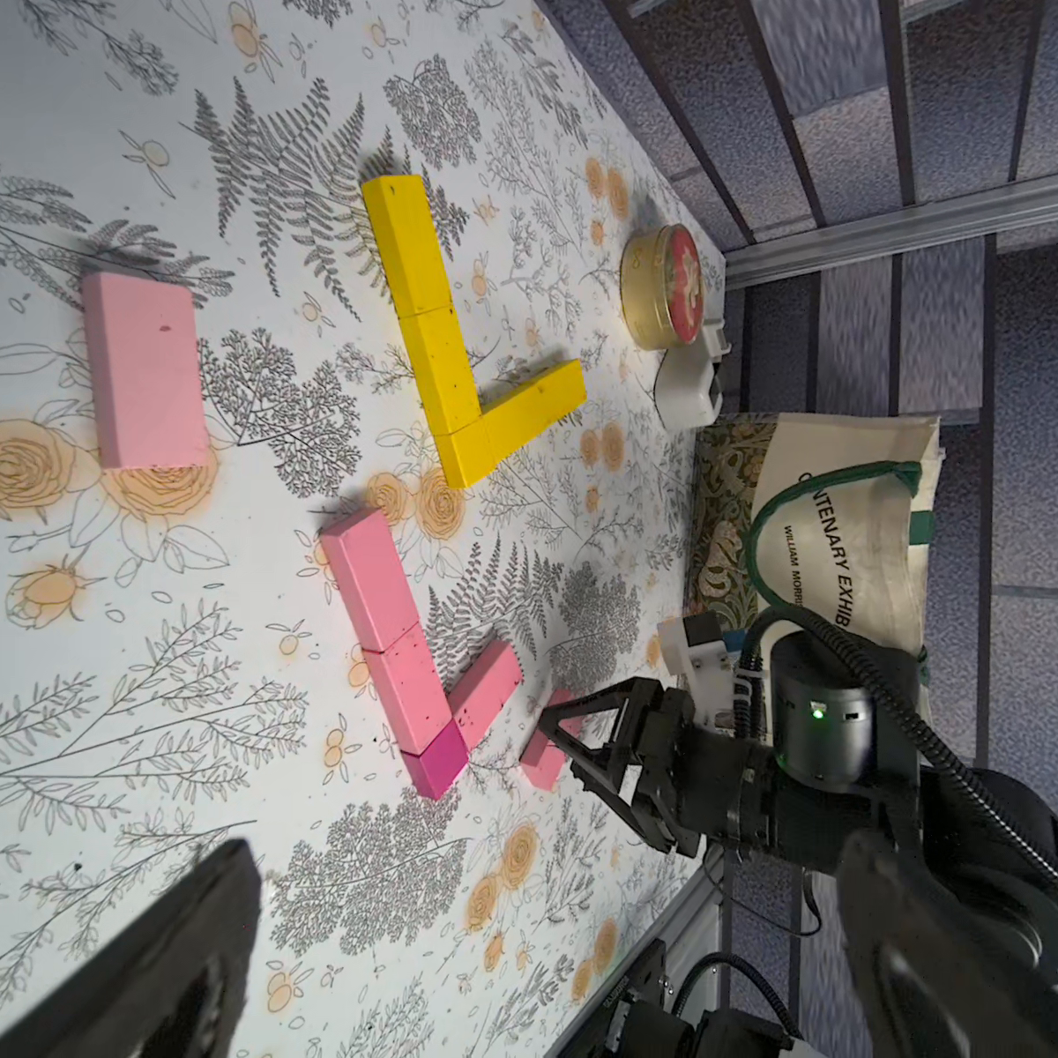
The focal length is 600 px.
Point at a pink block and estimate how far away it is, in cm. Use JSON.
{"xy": [141, 321], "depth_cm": 20.0}
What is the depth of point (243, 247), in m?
0.243
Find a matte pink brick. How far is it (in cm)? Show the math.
Position in the image: (488, 681)
Endpoints: (459, 726), (512, 648)
Size in pixels = √((512 - 459)² + (726 - 648)²) = 94 px
Real size ≈ 5.5 cm
Distance from the camera = focal length · real size / size in pixels = 600 · 5.5 / 94 = 35.1 cm
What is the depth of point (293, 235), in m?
0.262
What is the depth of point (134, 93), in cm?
20.9
